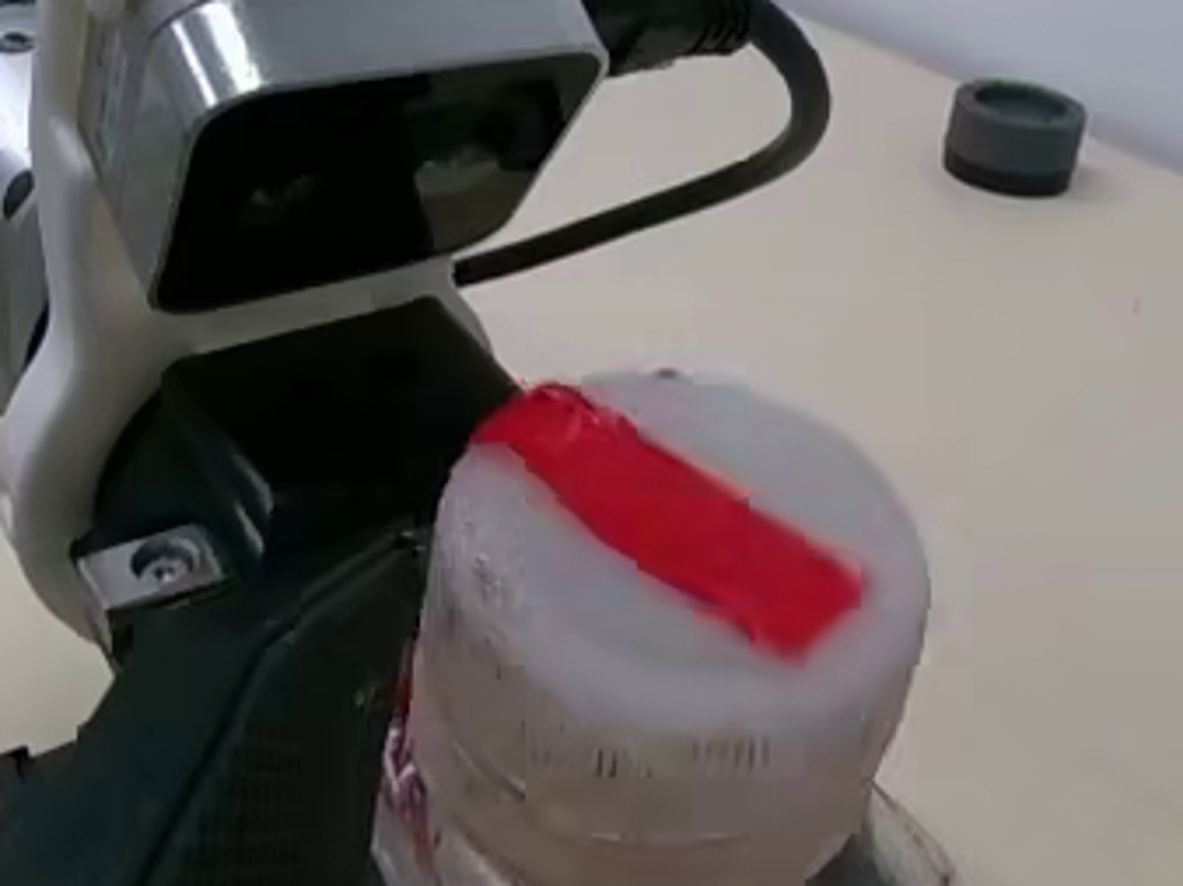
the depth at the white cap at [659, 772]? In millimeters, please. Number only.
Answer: 107
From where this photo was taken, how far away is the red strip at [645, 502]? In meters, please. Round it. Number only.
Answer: 0.12
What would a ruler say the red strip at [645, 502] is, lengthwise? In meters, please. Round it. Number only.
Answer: 0.04
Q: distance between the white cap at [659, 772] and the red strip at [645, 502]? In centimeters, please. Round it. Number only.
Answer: 2
